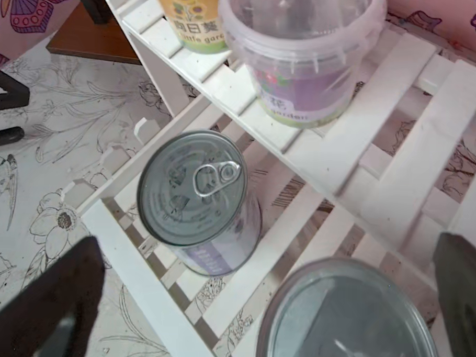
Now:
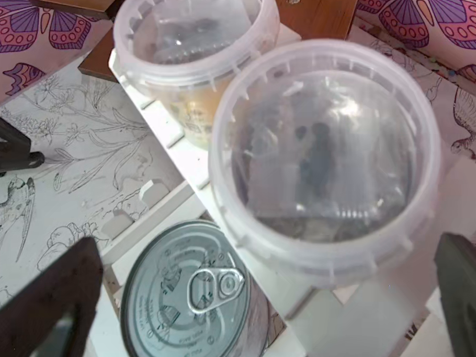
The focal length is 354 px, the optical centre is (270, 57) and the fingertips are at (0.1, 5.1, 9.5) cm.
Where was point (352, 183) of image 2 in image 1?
[326, 18]
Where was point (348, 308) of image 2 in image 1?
[327, 138]
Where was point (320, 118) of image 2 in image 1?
out of view
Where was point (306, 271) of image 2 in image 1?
[299, 63]
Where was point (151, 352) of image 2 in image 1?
[167, 229]
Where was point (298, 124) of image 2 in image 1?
out of view
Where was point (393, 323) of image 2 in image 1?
[360, 139]
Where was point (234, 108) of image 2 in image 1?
out of view
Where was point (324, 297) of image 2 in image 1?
[308, 134]
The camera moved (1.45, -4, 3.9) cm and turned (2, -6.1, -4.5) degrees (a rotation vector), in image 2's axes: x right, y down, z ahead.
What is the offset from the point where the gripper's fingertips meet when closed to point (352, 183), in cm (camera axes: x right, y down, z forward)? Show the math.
In image 1: (326, 18)
Lens distortion: small
Without the rotation = (326, 18) rotated by (-2, 6.1, 4.5) degrees = (368, 36)
Shift in y = 36 - 183 = -147 px
Pixels from centre = 36 - 57 = -21 px
Depth = (focal length · move down - pixels from centre · move ahead) / shift = (354 · (-4) - (-21) · 3.9) / (-147) = (-1416 - (-81.9)) / (-147) = -1334.1 / (-147) = 9.1 cm
Right of the camera ≈ 2.1 cm
Down from the camera ≈ 3.0 cm
From the fingertips = (right, down, depth) - fingertips = (2.1, 3.0, 9.1) - (0.1, 5.1, 9.5) = (2.0, -2.1, -0.4) cm
Is that point where the fingertips would close? no
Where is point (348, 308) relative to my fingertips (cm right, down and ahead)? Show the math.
In image 1: (327, 138)
Lens distortion: small
Without the rotation = (327, 138) rotated by (-2, 6.1, 4.5) degrees = (360, 159)
Shift in y = 159 - 308 = -149 px
Pixels from centre = 159 - 57 = 102 px
Depth = (focal length · move down - pixels from centre · move ahead) / shift = (354 · (-4) - 102 · 3.9) / (-149) = (-1416 - 397.8) / (-149) = -1813.8 / (-149) = 12.2 cm
Right of the camera ≈ 2.7 cm
Down from the camera ≈ 8.1 cm
From the fingertips = (right, down, depth) - fingertips = (2.7, 8.1, 12.2) - (0.1, 5.1, 9.5) = (2.6, 3.0, 2.7) cm
Is that point where the fingertips would close? no
